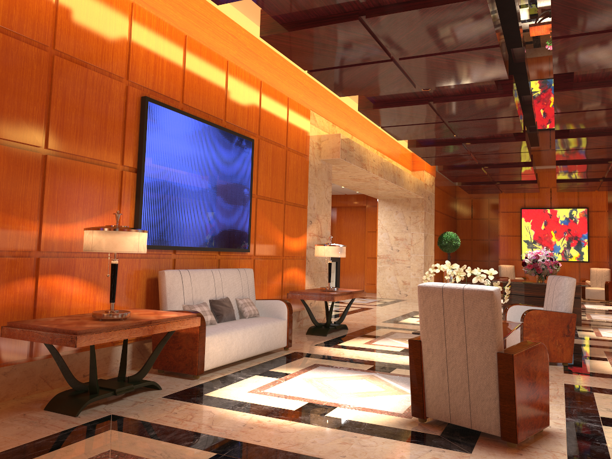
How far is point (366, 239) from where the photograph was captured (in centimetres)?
1637

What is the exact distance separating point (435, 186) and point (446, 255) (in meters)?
2.94

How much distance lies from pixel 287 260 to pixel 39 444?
4942mm

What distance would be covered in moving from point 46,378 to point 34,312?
21.9 inches

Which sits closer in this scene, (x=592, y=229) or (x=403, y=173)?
(x=403, y=173)

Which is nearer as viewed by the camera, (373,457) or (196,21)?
(373,457)

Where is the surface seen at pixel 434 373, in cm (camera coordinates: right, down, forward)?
(85, 109, 351)

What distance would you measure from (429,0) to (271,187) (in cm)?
350

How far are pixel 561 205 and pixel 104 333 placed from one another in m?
16.7

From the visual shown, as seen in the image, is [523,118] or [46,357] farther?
[523,118]

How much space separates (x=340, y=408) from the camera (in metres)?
3.91

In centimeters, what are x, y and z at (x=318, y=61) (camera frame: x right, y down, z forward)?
(14, -164, 594)

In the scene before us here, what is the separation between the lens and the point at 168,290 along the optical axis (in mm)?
4988

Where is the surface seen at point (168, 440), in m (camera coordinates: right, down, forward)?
(-0.82, 1.38, 3.14)

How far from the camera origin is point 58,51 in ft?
13.9

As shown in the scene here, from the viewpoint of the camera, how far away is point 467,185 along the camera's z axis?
15.6 metres

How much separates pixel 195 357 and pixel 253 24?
447cm

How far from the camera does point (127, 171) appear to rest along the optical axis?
16.0 ft

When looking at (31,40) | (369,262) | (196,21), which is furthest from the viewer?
(369,262)

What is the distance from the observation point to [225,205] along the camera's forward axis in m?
6.22

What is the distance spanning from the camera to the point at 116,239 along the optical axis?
3776 millimetres

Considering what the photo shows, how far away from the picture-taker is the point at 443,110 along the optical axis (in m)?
7.77

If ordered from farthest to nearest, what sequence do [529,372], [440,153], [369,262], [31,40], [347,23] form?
[369,262], [440,153], [347,23], [31,40], [529,372]
